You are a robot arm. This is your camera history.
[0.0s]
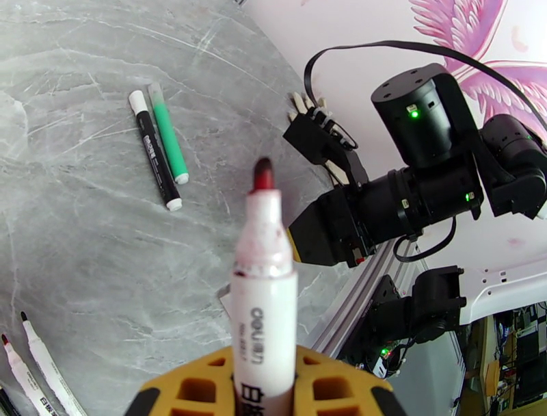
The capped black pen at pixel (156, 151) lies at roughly 26.2 cm from the camera.
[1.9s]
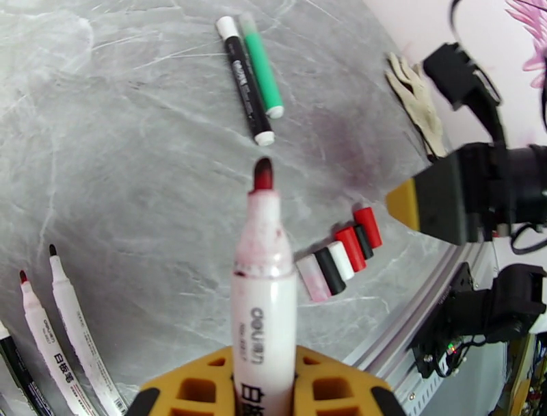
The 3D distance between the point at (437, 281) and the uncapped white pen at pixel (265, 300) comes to 35.4 cm.
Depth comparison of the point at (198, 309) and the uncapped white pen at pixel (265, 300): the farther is the point at (198, 309).
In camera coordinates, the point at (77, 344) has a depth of 12.4 cm.
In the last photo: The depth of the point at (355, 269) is 23.6 cm.
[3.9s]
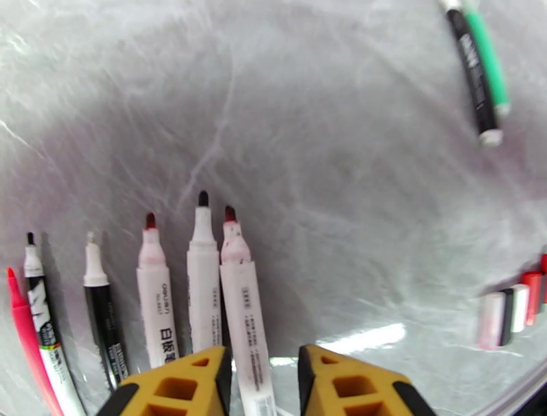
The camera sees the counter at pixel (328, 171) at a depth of 13.6 cm.
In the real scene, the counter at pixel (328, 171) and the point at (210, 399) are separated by 11.1 cm, point to point.
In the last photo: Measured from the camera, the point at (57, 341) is 12.2 cm away.
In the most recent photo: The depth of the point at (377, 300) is 13.4 cm.
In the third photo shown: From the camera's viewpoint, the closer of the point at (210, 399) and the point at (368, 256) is the point at (210, 399).
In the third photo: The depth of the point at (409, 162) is 13.7 cm.
